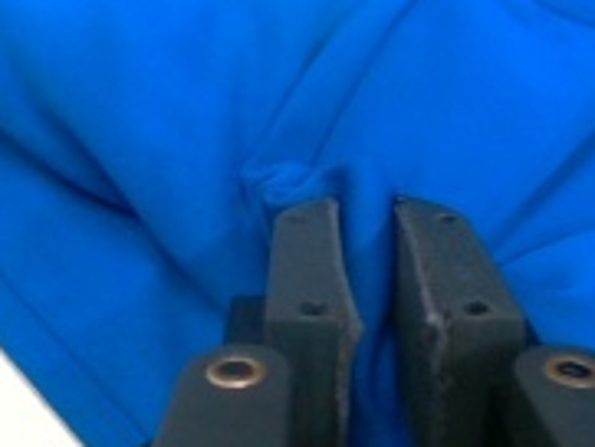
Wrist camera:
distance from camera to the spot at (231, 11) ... 12.6cm
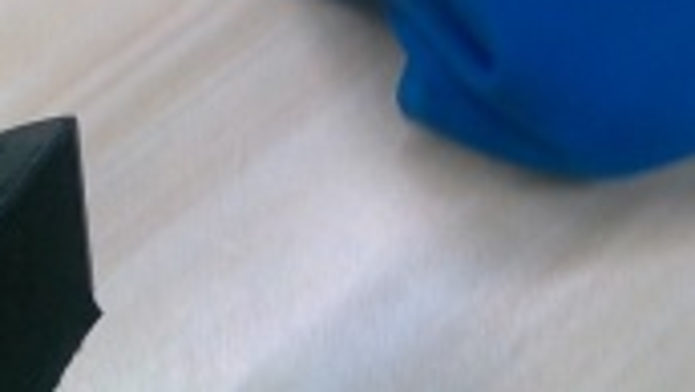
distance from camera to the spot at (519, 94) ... 13.4cm
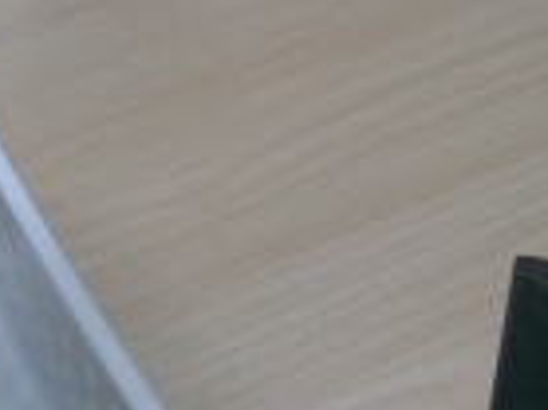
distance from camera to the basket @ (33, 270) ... 20.4cm
